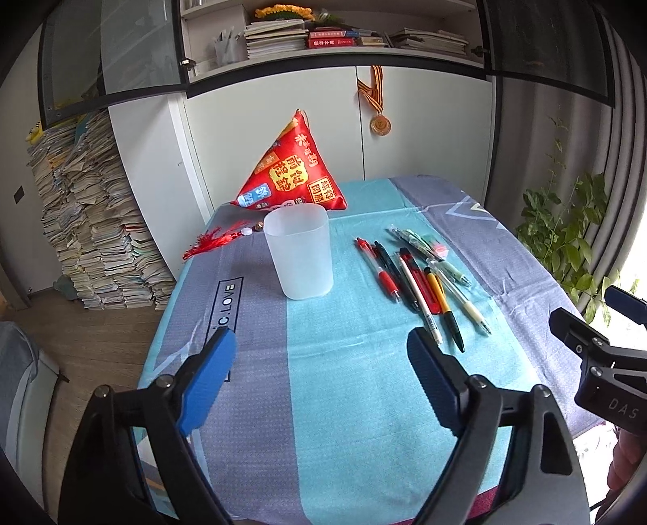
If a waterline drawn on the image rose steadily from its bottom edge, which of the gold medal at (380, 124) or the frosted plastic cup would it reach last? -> The gold medal.
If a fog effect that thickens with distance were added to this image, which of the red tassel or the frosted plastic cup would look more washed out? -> The red tassel.
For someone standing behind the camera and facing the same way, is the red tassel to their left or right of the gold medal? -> Left.
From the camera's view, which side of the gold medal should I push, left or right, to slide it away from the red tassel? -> Left.
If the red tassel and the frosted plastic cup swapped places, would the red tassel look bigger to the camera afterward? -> Yes.
